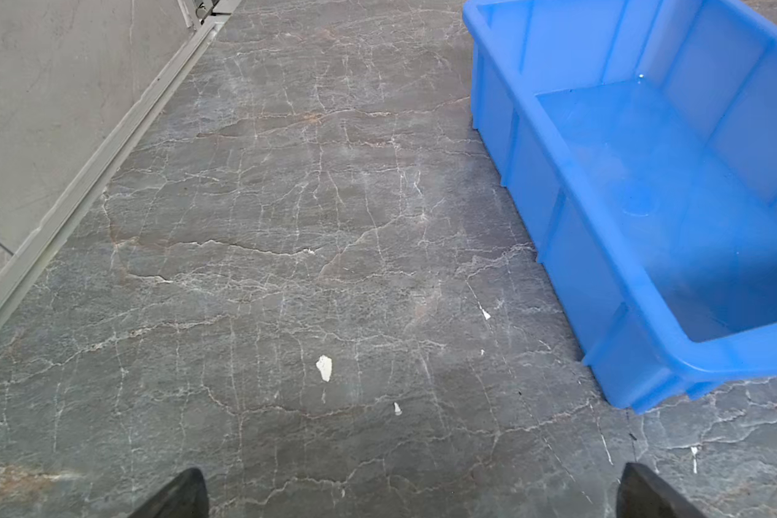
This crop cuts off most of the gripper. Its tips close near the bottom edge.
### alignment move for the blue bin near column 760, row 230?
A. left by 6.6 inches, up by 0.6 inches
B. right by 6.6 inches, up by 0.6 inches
B.

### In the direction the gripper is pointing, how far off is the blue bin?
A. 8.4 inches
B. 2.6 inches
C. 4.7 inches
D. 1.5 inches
C.

